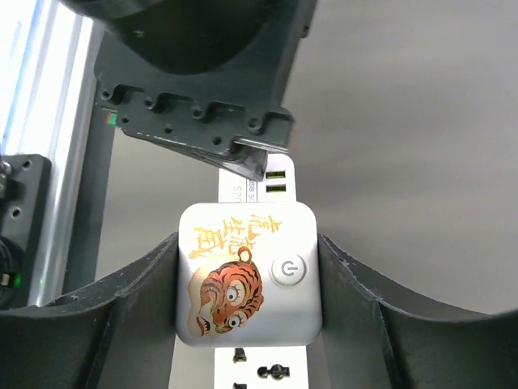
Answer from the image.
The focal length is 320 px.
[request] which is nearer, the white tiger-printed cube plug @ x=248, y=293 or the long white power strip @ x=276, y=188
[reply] the white tiger-printed cube plug
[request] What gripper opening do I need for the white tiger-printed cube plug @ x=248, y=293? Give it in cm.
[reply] approximately 5 cm
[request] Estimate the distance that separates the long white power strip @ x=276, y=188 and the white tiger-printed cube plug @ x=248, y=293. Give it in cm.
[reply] approximately 10 cm
